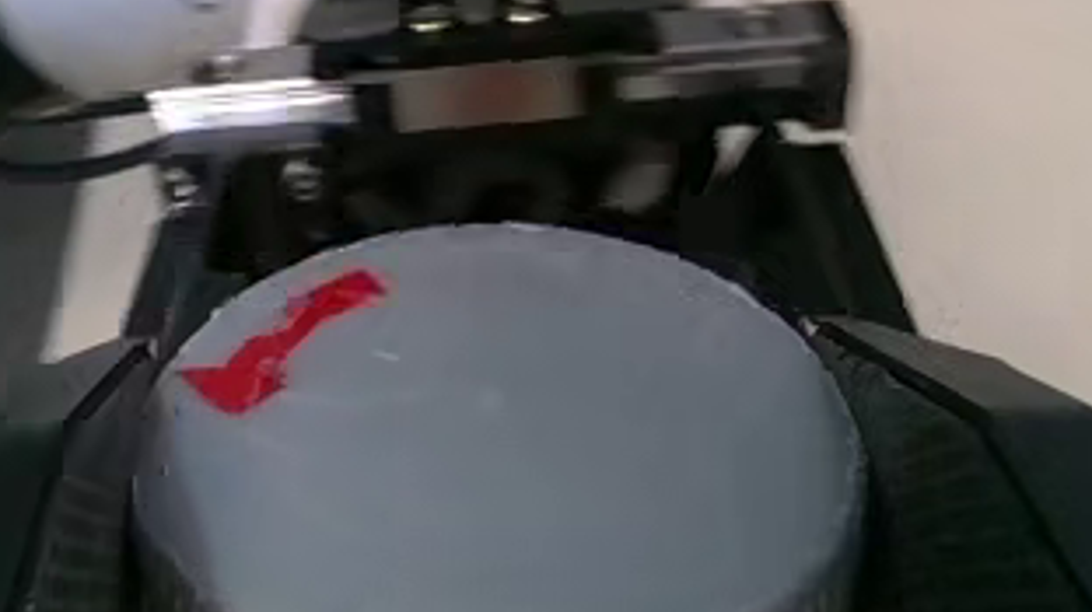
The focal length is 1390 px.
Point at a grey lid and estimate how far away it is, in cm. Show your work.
Position in the image: (519, 550)
Edges: (138, 517), (855, 517)
Size in the image = 855 - 138 = 717 px
Real size ≈ 4.3 cm
Distance = focal length * real size / size in the image = 1390 * 4.3 / 717 = 8.3 cm
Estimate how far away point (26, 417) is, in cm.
8.1
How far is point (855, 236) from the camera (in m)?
0.143
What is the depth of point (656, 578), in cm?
7.8
